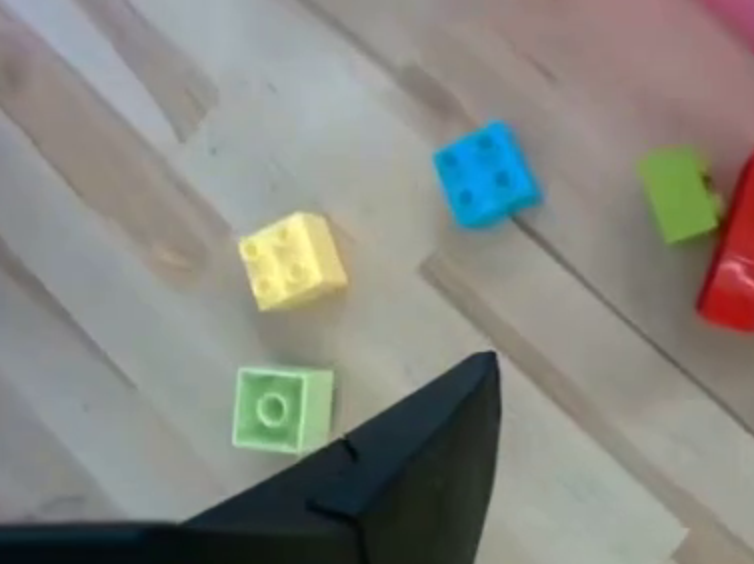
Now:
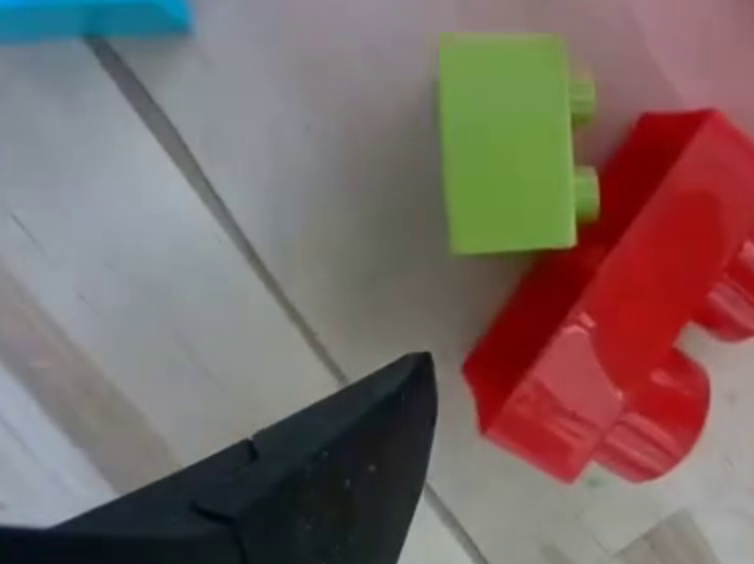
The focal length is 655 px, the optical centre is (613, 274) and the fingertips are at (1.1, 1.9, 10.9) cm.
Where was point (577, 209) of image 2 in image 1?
[713, 212]
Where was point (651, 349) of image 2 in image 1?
out of view
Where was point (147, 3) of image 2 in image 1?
[529, 193]
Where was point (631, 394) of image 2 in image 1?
out of view
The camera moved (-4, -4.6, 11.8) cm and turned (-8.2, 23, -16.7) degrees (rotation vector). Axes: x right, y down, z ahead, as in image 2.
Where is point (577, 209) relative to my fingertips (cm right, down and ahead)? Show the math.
In image 1: (713, 212)
Lens distortion: small
Without the rotation = (713, 212) rotated by (8.2, -23, 16.7) degrees = (477, 107)
Parallax in y = 107 − 209 = -102 px
Pixels from centre = 107 − 274 = -167 px
Depth = (focal length × move down − pixels from centre × move ahead) ÷ parallax = (655 × (-4.6) − (-167) × 11.8) ÷ (-102) = (-3013 − (-1970.6)) ÷ (-102) = -1042.4 ÷ (-102) = 10.2 cm
Right of the camera = (x − centre x) × depth ÷ focal length = (577 − 613) × 10.2 ÷ 655 = -0.6 cm
Down from the camera = (y − centre y) × depth ÷ focal length = (209 − 274) × 10.2 ÷ 655 = -1.0 cm
Offset = (right, down, depth) − fingertips = (-0.6, -1.0, 10.2) − (1.1, 1.9, 10.9) = (-1.7, -2.9, -0.7) cm
Is that point where the fingertips would close? no
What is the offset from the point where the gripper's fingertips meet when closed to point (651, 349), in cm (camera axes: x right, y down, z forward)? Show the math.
In image 1: out of view, so can't triangulate
Depth by eye ≈ 10.6 cm
Right of the camera = (x − centre x) × depth ÷ focal length = (651 − 613) × 10.6 ÷ 655 = 0.6 cm
Down from the camera = (y − centre y) × depth ÷ focal length = (349 − 274) × 10.6 ÷ 655 = 1.2 cm
Offset = (right, down, depth) − fingertips = (0.6, 1.2, 10.6) − (1.1, 1.9, 10.9) = (-0.5, -0.7, -0.3) cm
Is that point where the fingertips would close? yes
